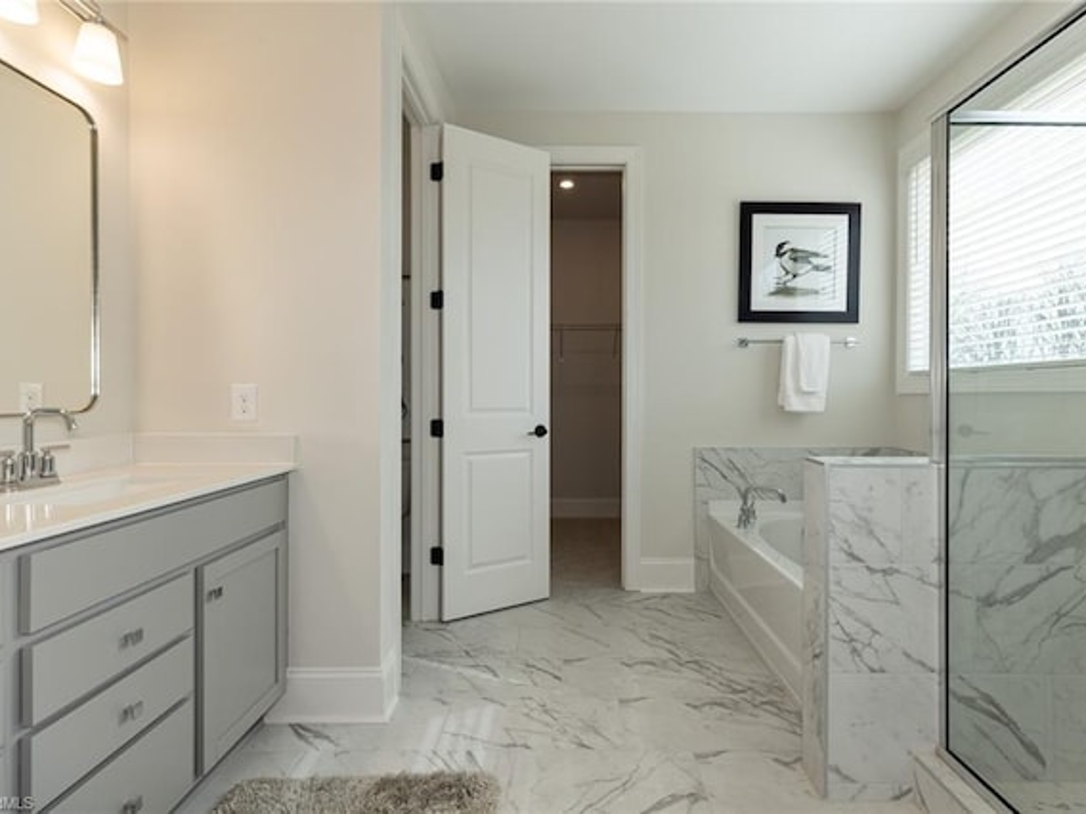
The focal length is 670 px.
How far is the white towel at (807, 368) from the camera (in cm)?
337.9
